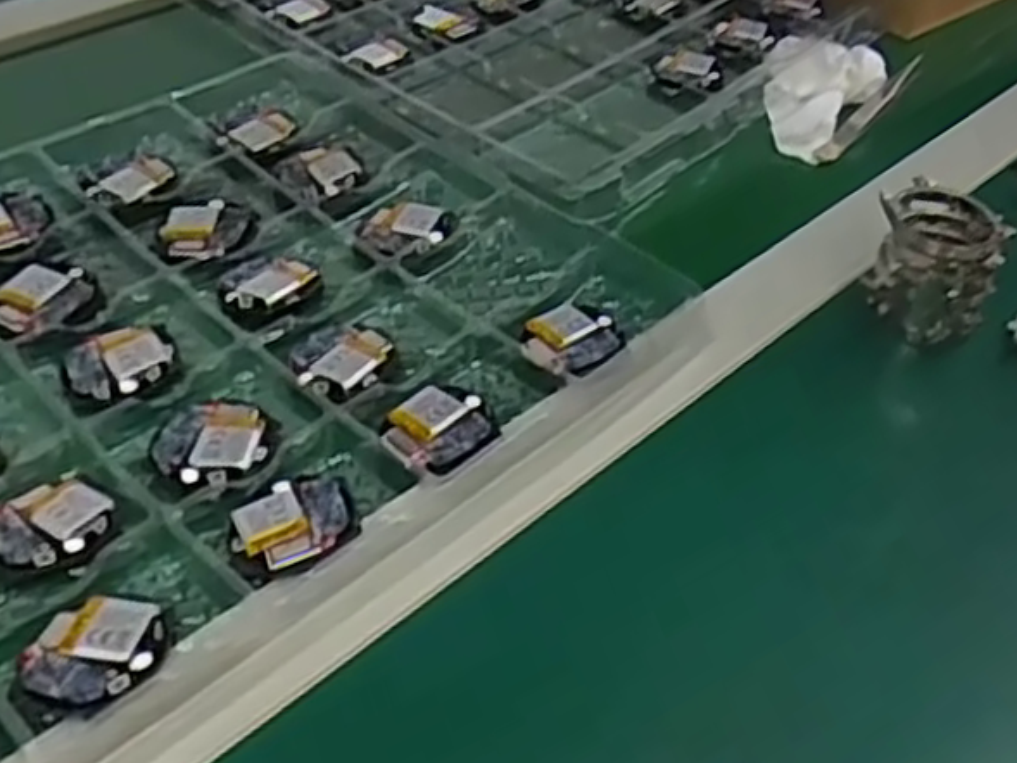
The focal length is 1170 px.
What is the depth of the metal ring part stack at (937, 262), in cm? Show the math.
Opposite edges: (962, 192), (908, 342)
Actual span ≈ 6.9 cm
Span in the image = √((962 - 908)² + (342 - 192)²) = 159 px
Depth = focal length · actual span / span in the image = 1170 · 6.9 / 159 = 50.8 cm
